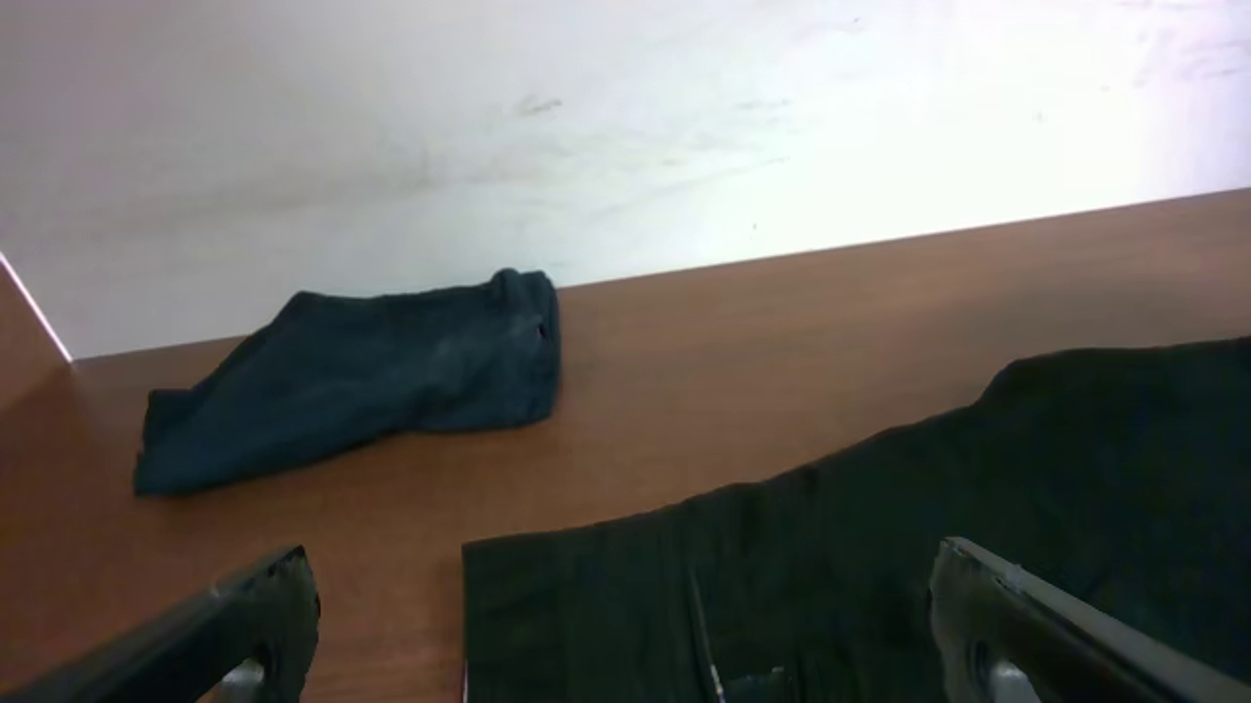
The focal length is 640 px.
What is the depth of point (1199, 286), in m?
0.48
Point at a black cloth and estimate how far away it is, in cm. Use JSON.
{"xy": [436, 362], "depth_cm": 46.3}
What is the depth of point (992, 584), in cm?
8.1
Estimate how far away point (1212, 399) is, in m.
0.35
